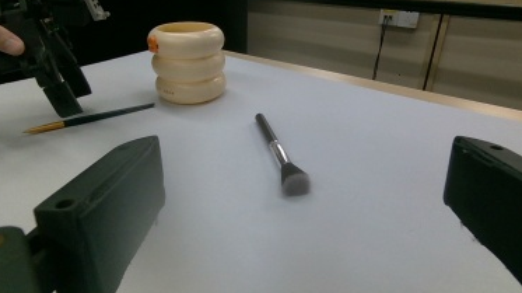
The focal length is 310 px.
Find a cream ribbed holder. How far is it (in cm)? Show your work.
Position in the image: (185, 44)
Endpoints: (151, 64), (224, 60)
Size in pixels = sqrt((224 - 151)**2 + (64 - 60)**2) = 73 px
Real size ~ 9.8 cm
Distance = focal length * real size / size in pixels = 310 * 9.8 / 73 = 41.6 cm
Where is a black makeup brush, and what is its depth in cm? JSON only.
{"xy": [294, 177], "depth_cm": 26.0}
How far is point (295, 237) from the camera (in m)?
0.224
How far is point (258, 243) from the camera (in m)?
0.220
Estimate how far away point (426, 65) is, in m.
1.418
